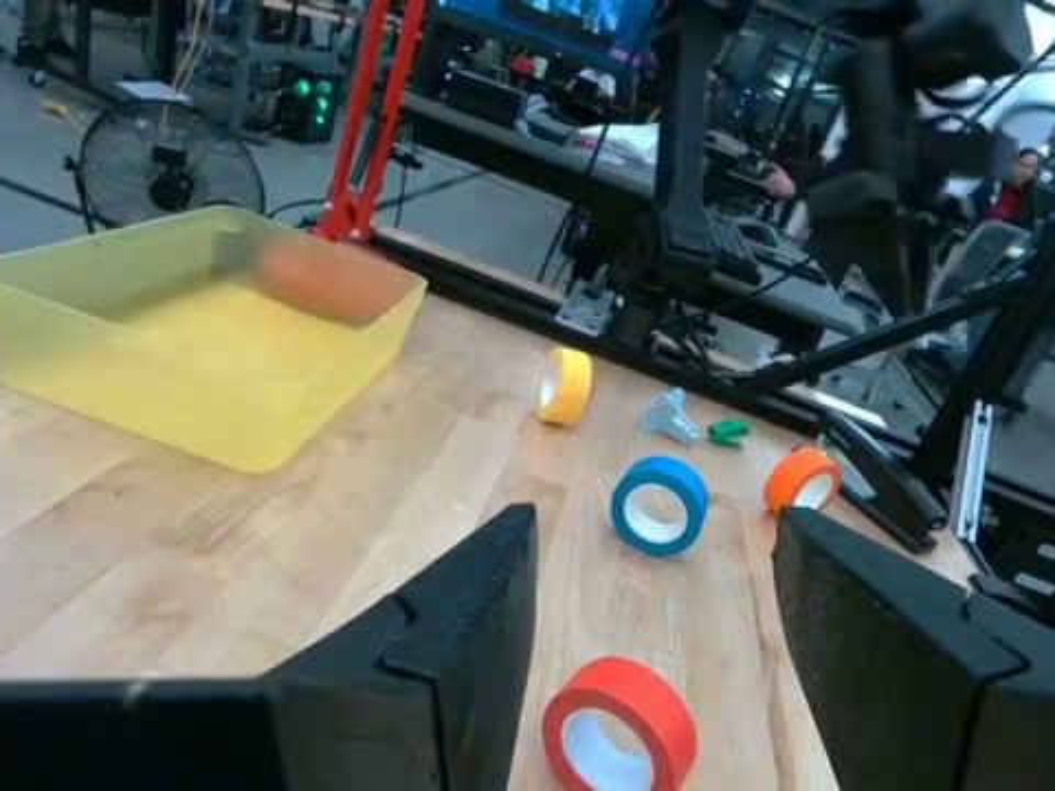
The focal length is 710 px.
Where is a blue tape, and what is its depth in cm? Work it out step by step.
Pixel: (656, 537)
Opposite edges: (659, 458), (659, 554)
Span in pixels = 554 - 458 = 96 px
Real span ~ 6.5 cm
Distance from the camera = focal length * real span / span in pixels = 710 * 6.5 / 96 = 48.1 cm
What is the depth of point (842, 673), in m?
0.082
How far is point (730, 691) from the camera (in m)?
0.389
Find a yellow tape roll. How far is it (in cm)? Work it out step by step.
Pixel: (563, 394)
Opposite edges: (556, 422), (574, 350)
Span in pixels = sqrt((574 - 556)**2 + (422 - 350)**2) = 74 px
Real span ~ 6.2 cm
Distance from the camera = focal length * real span / span in pixels = 710 * 6.2 / 74 = 59.5 cm
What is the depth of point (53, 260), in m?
0.425
